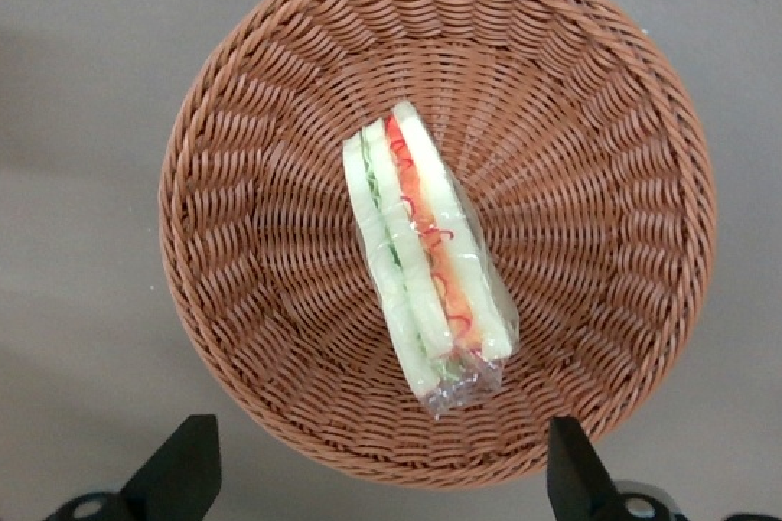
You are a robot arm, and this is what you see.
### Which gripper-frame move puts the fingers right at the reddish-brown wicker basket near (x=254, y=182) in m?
left: 0.092 m, then up: 0.061 m, then forward: 0.185 m

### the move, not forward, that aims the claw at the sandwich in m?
right: 0.012 m, then up: 0.032 m

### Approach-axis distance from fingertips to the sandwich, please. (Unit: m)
0.088 m

